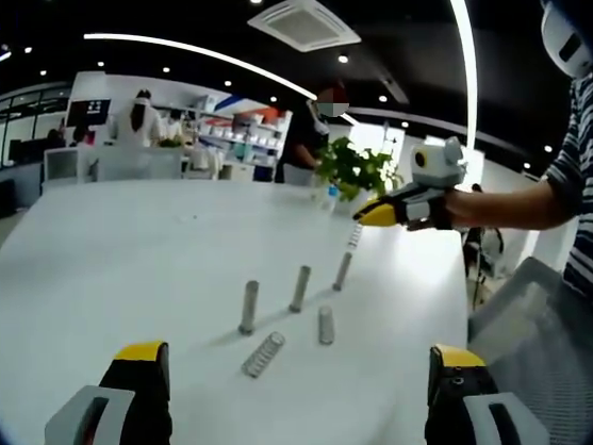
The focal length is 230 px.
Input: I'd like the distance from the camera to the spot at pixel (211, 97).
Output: 14.1 feet
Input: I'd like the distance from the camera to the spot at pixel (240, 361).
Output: 0.5 feet
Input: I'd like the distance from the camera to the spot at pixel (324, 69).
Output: 11.6 feet
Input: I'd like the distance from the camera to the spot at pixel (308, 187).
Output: 5.1 feet
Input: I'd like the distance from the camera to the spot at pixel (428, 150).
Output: 0.9 feet
